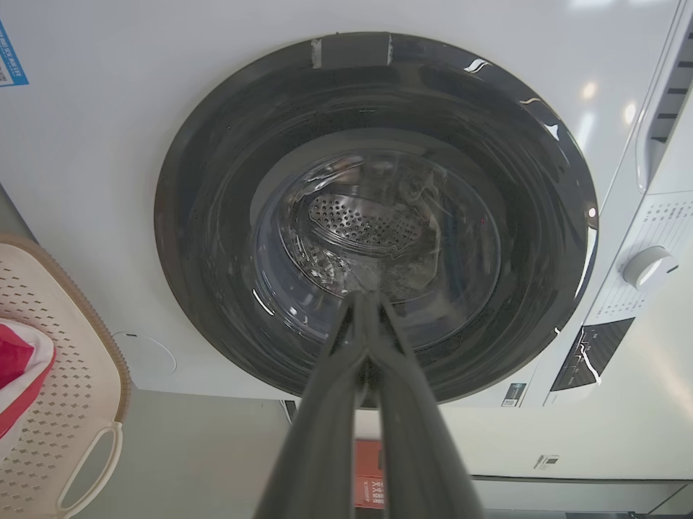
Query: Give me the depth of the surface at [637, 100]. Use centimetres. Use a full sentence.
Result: From the viewpoint of this photo, the surface at [637, 100] is 28.4 cm away.
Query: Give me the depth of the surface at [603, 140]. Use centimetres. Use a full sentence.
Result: From the viewpoint of this photo, the surface at [603, 140] is 30.8 cm away.
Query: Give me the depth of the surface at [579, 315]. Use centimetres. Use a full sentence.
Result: From the viewpoint of this photo, the surface at [579, 315] is 44.5 cm away.
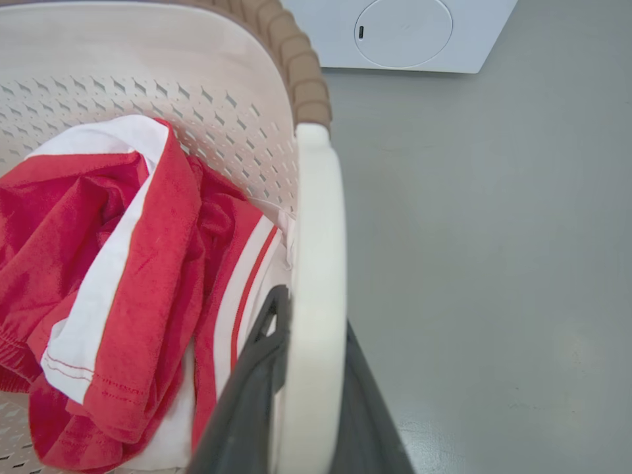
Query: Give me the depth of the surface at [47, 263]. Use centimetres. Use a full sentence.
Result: From the viewpoint of this photo, the surface at [47, 263] is 14.9 cm away.
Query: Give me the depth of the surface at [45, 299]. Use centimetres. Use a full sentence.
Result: From the viewpoint of this photo, the surface at [45, 299] is 15.2 cm away.
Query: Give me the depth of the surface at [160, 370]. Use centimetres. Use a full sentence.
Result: From the viewpoint of this photo, the surface at [160, 370] is 14.1 cm away.
